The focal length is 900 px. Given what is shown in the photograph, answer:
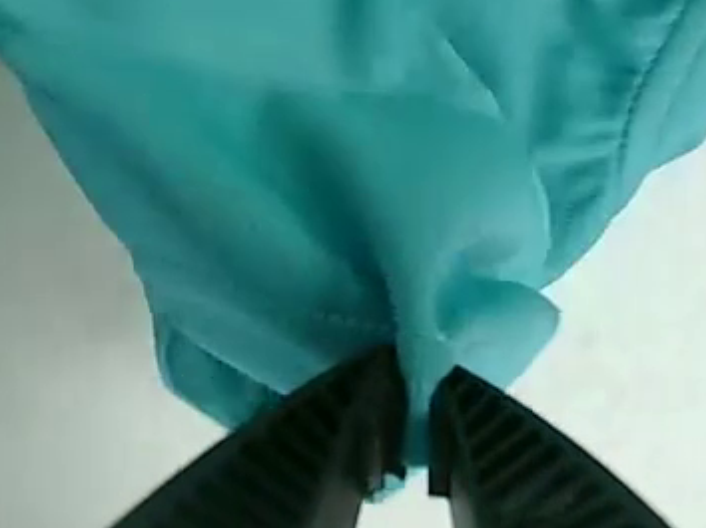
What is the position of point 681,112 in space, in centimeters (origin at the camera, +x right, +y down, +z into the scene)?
(7.7, -3.6, 20.5)

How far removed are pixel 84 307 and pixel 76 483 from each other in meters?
0.046

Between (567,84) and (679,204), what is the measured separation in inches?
1.86

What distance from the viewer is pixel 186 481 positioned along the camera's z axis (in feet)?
0.343

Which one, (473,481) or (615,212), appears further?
(615,212)

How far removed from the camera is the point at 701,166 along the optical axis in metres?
0.220

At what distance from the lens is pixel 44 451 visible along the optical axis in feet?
0.795

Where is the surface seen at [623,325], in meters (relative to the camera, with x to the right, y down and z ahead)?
(0.070, 0.016, 0.229)

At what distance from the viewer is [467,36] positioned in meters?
0.203

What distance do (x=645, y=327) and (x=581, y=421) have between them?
30 millimetres

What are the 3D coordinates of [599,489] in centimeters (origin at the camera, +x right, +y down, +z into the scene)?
(2.8, 2.6, 10.1)

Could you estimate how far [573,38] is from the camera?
0.204m

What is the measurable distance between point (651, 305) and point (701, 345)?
0.057 feet

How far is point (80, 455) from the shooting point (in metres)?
0.242

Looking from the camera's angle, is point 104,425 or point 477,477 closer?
point 477,477

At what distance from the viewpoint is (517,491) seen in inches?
4.06

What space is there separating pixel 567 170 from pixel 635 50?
0.032m

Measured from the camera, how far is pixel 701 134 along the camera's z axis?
215mm

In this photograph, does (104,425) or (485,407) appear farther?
(104,425)

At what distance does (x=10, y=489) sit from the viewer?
0.244 metres

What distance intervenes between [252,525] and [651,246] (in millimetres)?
157
